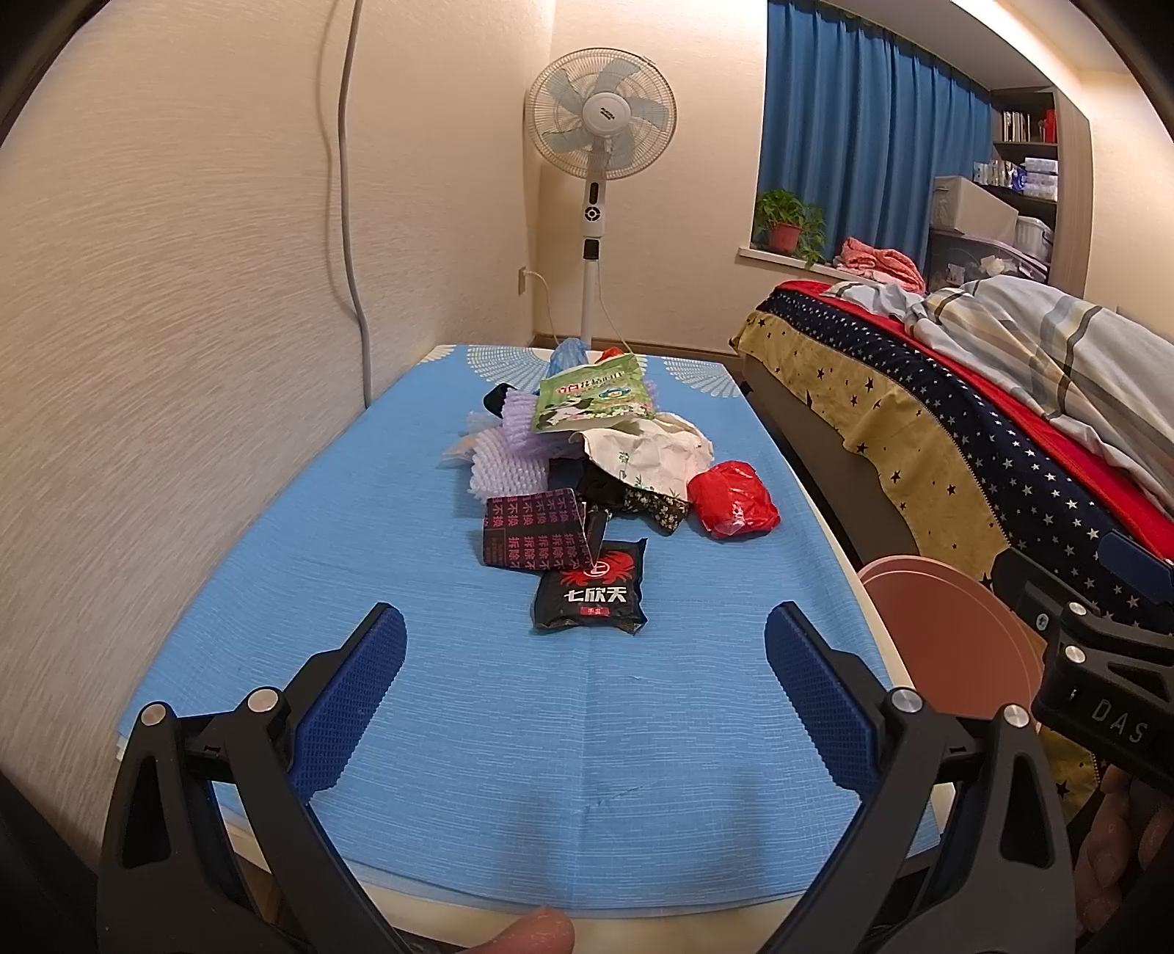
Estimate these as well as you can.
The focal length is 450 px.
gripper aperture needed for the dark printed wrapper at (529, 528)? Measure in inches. 2.0 inches.
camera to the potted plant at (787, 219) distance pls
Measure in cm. 150.7 centimetres.
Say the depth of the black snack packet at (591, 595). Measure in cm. 26.3 centimetres.
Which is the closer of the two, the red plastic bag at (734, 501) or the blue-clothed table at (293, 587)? The blue-clothed table.
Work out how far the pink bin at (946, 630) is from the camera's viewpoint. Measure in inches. 14.2 inches.
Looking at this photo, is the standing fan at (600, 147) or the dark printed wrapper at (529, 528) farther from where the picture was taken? The standing fan.
